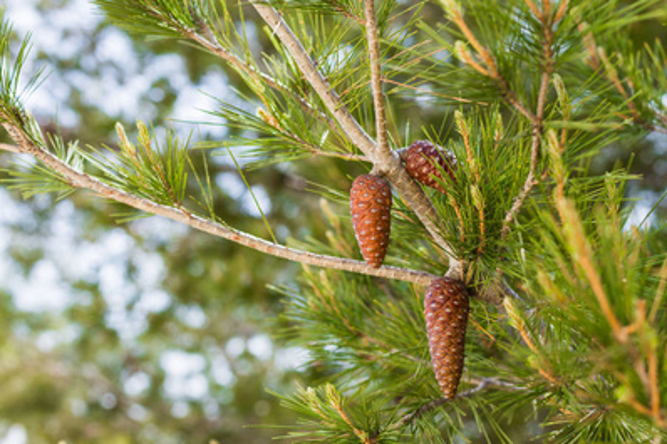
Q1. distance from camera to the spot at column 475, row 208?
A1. 56.9 centimeters.

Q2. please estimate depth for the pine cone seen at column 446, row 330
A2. 55.6 centimeters.

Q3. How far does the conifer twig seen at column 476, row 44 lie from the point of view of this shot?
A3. 45.2 centimeters.

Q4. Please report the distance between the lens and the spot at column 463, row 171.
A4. 56.6 centimeters.

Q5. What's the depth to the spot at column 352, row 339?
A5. 75.8 centimeters.

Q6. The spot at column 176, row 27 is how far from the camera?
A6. 62.2 centimeters.

